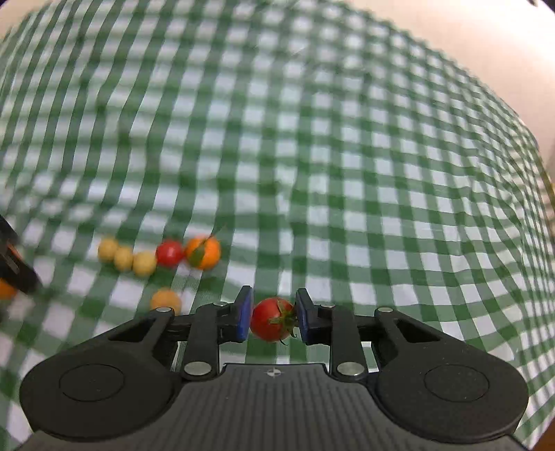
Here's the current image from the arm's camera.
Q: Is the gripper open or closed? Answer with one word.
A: Closed
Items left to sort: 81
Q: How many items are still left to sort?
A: 81 items
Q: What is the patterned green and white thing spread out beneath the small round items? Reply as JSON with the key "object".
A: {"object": "cloth"}
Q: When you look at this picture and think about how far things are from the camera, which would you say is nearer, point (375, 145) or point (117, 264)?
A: point (117, 264)
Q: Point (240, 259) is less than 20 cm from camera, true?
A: no
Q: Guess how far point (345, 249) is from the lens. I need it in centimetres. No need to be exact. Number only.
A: 34
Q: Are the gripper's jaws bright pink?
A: No, the gripper's jaws are black.
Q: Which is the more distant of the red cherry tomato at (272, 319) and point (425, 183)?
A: point (425, 183)
